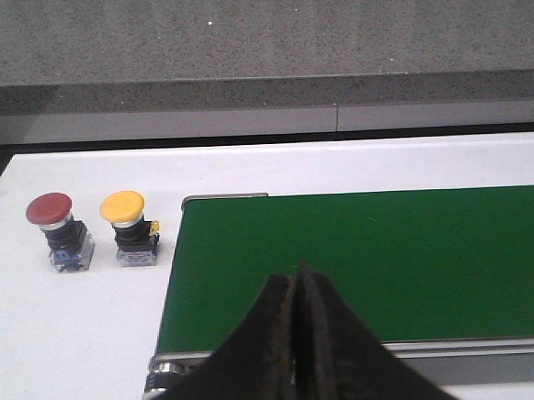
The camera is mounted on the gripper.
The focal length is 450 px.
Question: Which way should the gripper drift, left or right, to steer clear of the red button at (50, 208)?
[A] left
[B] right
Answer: [B]

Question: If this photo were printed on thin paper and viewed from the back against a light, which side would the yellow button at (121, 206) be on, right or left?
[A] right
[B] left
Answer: [A]

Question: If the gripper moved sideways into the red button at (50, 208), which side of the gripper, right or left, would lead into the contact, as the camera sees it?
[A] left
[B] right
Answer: [A]

